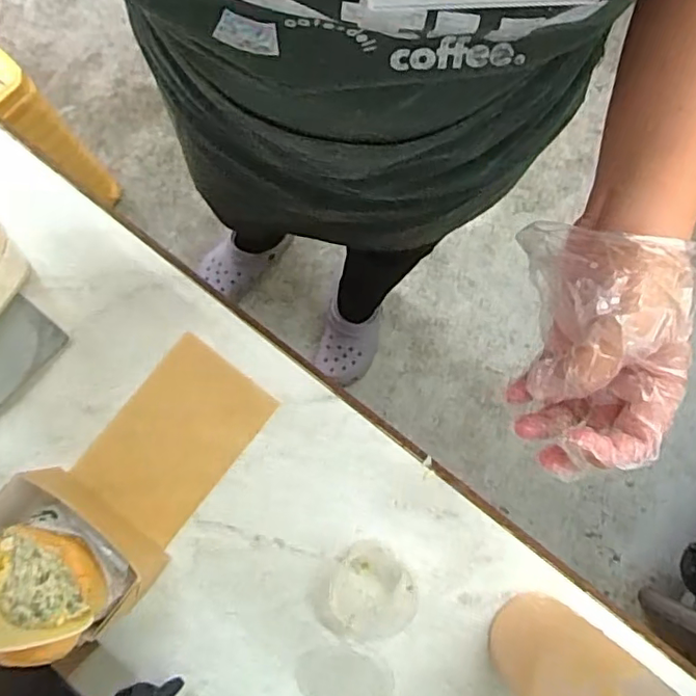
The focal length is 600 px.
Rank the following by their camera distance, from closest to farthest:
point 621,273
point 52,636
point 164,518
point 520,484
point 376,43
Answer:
point 376,43
point 621,273
point 52,636
point 164,518
point 520,484

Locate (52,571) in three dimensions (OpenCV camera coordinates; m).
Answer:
(-0.177, 0.134, 0.357)

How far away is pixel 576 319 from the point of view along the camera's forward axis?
290 mm

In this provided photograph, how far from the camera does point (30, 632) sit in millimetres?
352

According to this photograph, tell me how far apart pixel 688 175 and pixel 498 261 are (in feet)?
3.117

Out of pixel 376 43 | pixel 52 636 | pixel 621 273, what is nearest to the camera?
pixel 376 43

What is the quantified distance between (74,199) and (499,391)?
888 millimetres

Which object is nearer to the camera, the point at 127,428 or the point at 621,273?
the point at 621,273

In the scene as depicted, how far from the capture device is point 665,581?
3.477 ft

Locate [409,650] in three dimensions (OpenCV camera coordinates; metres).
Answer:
(0.046, 0.225, 0.443)

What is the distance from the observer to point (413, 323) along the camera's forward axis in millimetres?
1205

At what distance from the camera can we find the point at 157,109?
1285 mm

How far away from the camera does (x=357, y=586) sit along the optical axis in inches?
17.77

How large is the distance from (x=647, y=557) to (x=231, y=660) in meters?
0.917

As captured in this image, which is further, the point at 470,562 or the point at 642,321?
the point at 470,562

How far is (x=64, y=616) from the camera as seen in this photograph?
360 mm

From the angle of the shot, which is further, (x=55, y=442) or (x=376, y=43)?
(x=55, y=442)

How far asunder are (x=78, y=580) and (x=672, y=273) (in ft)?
1.189

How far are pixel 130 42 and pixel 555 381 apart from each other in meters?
1.342

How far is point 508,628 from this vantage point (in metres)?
0.419

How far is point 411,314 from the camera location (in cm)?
120.6

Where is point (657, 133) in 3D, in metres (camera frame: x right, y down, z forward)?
(0.147, -0.102, 0.283)

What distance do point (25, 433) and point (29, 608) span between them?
157 millimetres
